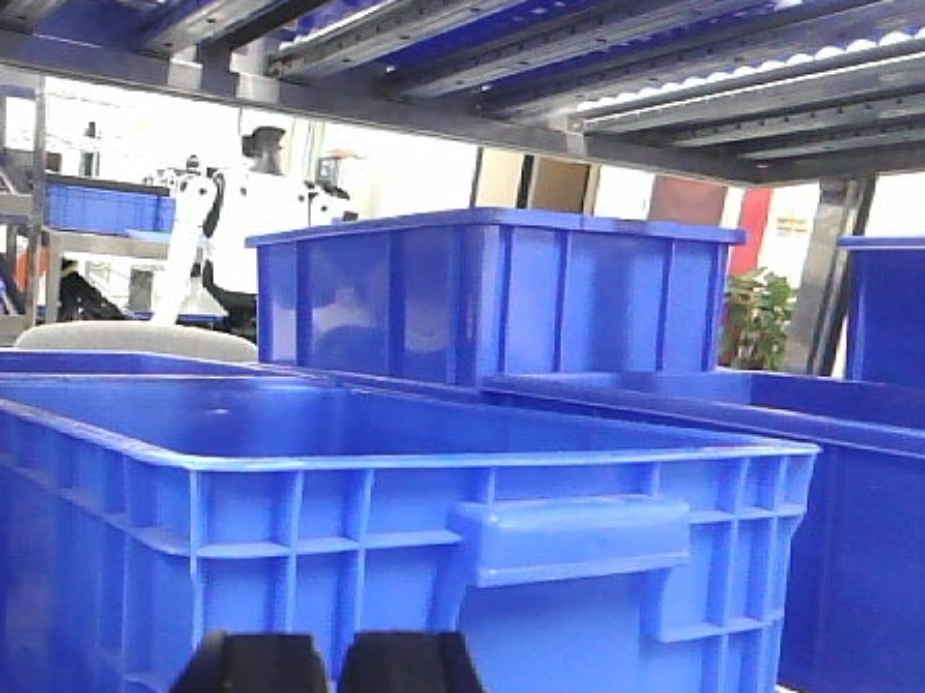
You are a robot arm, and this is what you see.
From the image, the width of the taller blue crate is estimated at 146 mm.
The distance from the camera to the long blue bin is 341 mm.
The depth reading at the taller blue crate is 902 mm.
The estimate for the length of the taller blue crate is 541 mm.
